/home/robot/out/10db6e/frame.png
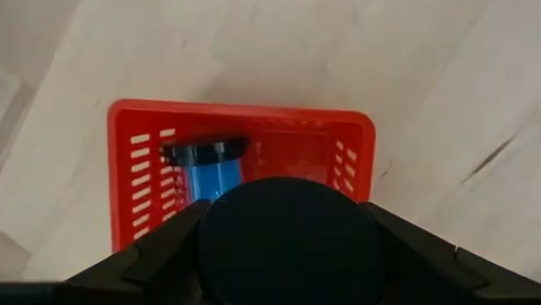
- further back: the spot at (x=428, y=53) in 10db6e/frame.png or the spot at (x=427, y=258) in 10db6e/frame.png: The spot at (x=428, y=53) in 10db6e/frame.png.
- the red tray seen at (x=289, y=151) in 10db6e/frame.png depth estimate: 7.8 inches.
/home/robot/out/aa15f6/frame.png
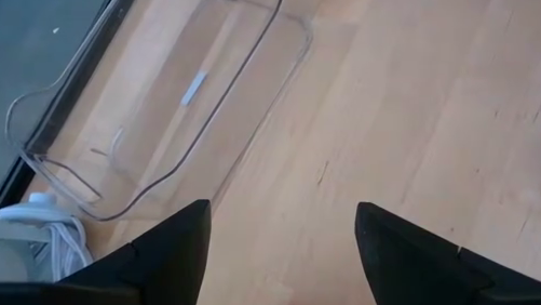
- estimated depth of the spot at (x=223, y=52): 14.5 inches.
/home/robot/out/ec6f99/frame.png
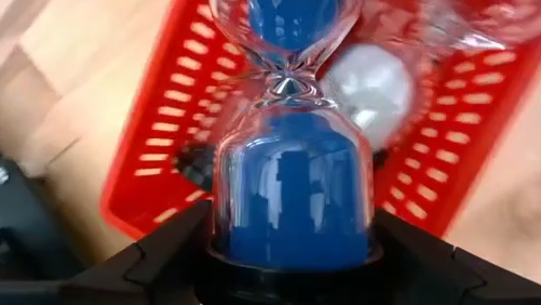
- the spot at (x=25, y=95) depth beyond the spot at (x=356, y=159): 5.1 inches.
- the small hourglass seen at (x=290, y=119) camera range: 3.1 inches.
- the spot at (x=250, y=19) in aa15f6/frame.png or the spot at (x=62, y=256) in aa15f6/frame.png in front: The spot at (x=62, y=256) in aa15f6/frame.png.
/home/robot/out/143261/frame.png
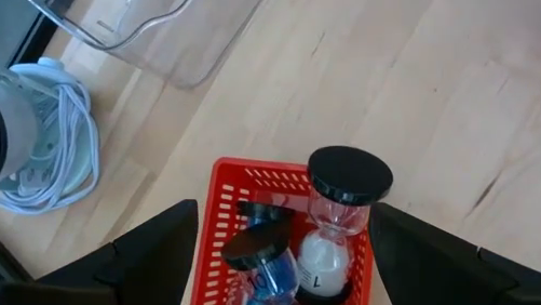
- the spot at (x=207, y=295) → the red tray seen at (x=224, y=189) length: 3.0 inches.
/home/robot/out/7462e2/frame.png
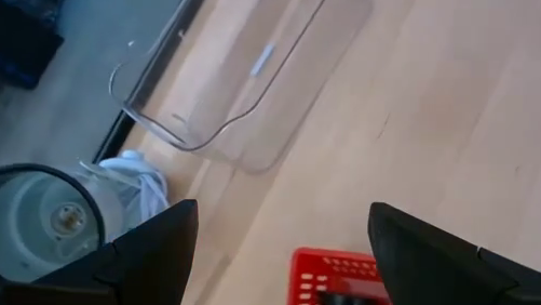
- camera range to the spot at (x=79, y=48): 91.6 inches.
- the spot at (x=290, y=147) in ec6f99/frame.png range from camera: 2.9 inches.
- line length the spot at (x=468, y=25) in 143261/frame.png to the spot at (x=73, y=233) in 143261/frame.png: 15.8 inches.
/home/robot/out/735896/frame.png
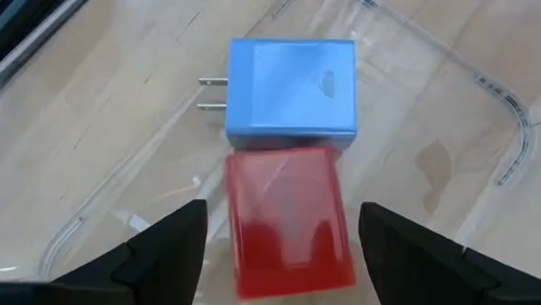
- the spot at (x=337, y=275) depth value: 5.2 inches.
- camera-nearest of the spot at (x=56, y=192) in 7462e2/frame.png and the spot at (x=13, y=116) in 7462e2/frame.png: The spot at (x=56, y=192) in 7462e2/frame.png.
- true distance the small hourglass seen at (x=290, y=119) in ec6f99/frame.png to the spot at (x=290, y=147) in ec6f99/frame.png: 0.3 inches.
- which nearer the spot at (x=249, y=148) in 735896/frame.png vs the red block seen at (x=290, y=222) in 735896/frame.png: The red block seen at (x=290, y=222) in 735896/frame.png.
